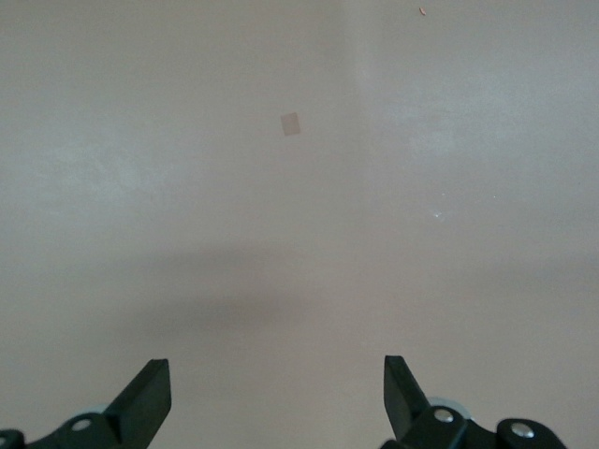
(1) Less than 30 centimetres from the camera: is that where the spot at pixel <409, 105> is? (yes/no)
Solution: No.
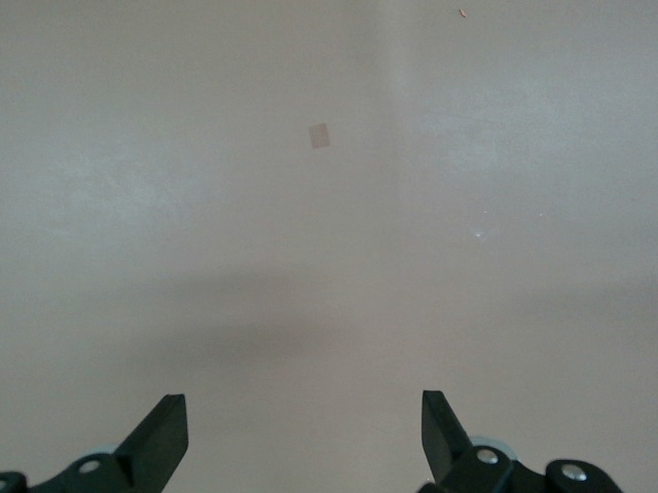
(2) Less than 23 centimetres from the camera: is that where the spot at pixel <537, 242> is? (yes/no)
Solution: No.
